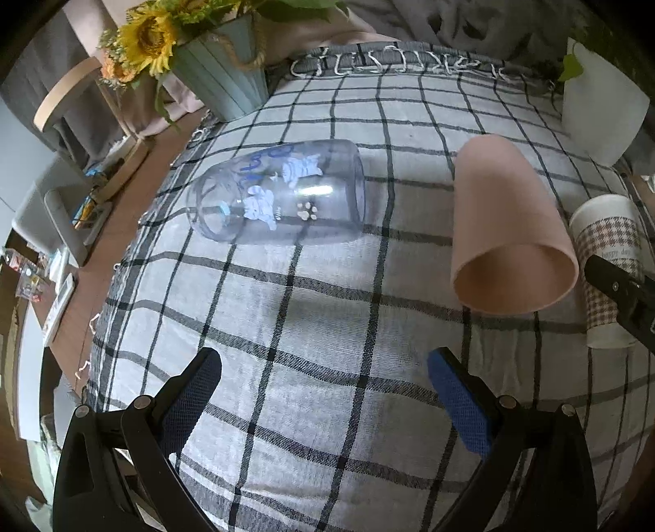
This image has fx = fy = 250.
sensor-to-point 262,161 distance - 13.6 centimetres
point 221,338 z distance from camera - 17.0 centimetres
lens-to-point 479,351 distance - 12.6 centimetres
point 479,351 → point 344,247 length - 11.5 centimetres
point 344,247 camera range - 17.8 centimetres
